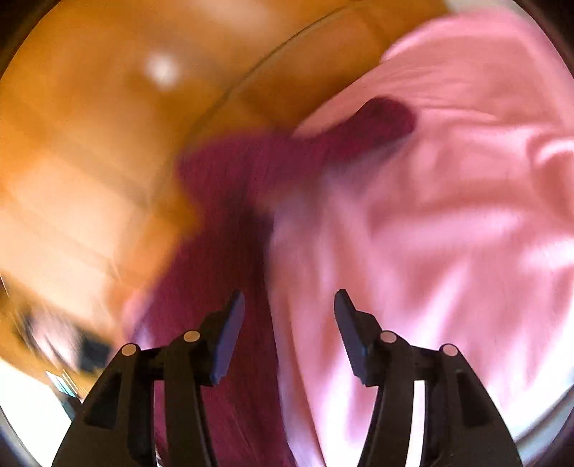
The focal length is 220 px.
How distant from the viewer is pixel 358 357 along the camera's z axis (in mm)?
75

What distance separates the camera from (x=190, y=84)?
39.4 cm

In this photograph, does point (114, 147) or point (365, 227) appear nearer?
point (365, 227)

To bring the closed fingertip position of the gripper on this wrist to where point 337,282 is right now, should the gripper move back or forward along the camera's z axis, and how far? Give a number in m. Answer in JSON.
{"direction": "forward", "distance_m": 0.033}

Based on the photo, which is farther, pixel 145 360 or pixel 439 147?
pixel 439 147

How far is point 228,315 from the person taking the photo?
0.10m

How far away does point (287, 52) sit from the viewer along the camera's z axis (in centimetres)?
36.5

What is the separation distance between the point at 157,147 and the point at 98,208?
0.30 m

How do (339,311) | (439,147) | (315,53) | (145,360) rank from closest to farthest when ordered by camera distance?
(145,360)
(339,311)
(439,147)
(315,53)

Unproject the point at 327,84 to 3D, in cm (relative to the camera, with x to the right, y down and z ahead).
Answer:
(9.6, -35.1, 40.4)

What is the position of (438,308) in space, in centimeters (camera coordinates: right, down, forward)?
(8.9, 3.9, 10.2)

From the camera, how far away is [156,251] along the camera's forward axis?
69.0cm

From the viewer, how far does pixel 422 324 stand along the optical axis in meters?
0.10

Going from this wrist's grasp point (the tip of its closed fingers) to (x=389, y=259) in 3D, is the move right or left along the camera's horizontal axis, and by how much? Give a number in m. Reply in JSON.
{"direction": "right", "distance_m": 0.071}

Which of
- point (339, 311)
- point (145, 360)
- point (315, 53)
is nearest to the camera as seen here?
point (145, 360)

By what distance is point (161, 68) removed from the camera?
33.0 centimetres

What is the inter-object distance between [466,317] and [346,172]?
168 mm

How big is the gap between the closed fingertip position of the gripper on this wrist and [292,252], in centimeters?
8.3

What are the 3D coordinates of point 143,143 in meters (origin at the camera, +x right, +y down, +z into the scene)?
(-0.374, -0.256, 0.458)

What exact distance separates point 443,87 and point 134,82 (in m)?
0.59

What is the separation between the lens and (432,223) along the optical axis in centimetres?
13.3

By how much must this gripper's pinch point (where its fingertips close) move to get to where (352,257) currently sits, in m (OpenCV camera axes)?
(0.050, -0.024, 0.031)

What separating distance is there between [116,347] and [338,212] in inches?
36.79

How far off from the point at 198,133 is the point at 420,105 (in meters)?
0.51

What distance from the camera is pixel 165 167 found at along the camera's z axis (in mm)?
538

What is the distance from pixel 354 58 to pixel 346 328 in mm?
542

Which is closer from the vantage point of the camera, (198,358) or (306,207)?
(198,358)
